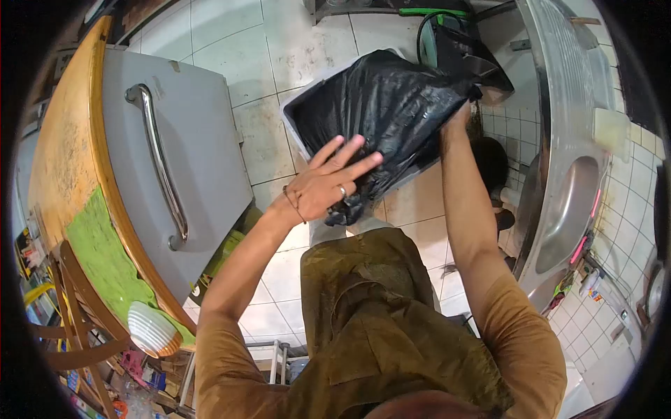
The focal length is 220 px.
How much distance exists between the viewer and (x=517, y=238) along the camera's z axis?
0.422m

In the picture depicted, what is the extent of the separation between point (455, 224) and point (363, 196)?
6.50 inches

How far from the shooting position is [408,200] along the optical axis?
1.085 metres

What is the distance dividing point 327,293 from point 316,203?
28.9 cm

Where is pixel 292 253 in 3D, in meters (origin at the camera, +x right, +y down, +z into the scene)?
(-0.280, 0.220, 1.177)

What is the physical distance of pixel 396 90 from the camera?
0.990ft

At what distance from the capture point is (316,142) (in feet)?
1.368

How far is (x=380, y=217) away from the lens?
3.617 ft

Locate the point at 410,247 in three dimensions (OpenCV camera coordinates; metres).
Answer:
(0.214, 0.104, 0.646)

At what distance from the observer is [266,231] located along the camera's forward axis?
12.72 inches

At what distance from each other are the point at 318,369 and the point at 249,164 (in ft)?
3.086

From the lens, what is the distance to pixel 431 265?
129.3cm

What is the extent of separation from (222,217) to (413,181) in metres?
0.886

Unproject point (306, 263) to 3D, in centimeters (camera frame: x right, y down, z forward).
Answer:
(-10.5, 14.7, 62.7)

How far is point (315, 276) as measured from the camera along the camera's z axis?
57.6cm

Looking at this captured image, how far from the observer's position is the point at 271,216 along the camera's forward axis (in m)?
0.331
